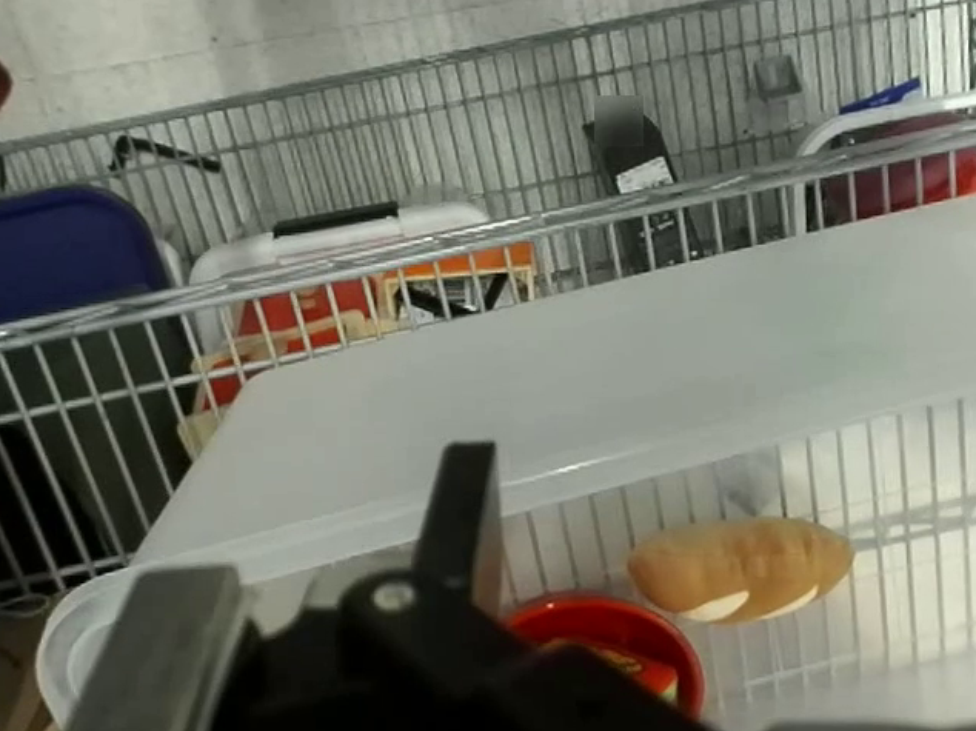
- What's the minimum gripper opening that fits around the brown toy?
- Around 0.065 metres.
- The brown toy — how long is it?
- Around 0.139 metres.
